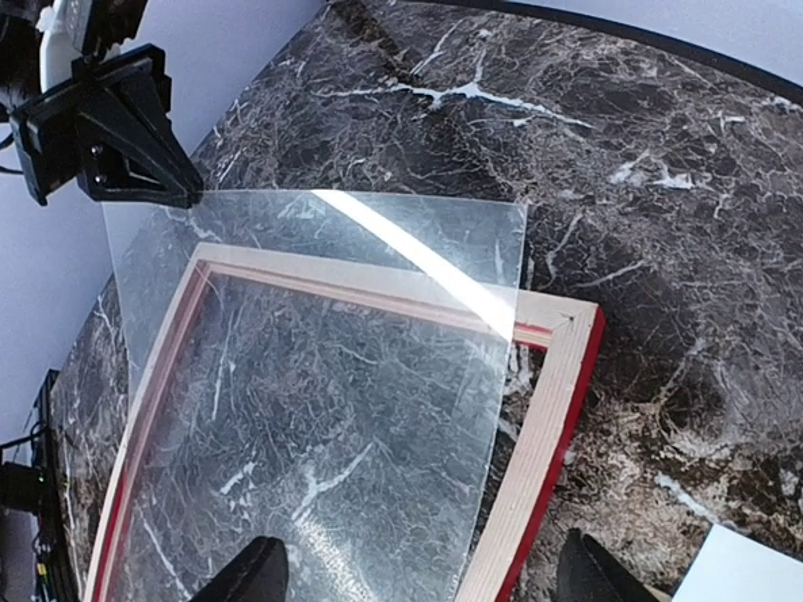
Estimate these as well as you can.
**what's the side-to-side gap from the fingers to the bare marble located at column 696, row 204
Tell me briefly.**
About 5.1 in to the right, I think.

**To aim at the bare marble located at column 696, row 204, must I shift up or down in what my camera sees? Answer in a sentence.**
I'd say up.

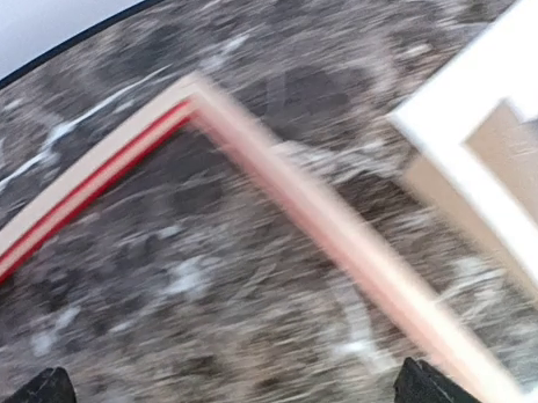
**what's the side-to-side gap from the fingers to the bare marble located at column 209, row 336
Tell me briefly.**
About 0.6 in to the left, I think.

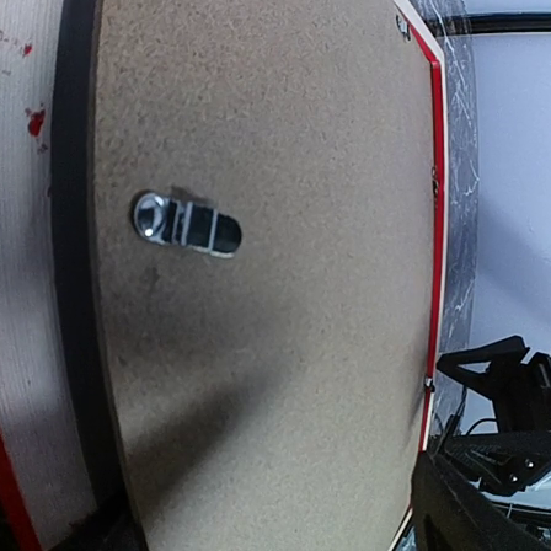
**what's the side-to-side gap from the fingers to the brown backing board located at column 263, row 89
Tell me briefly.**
About 0.4 in to the left, I think.

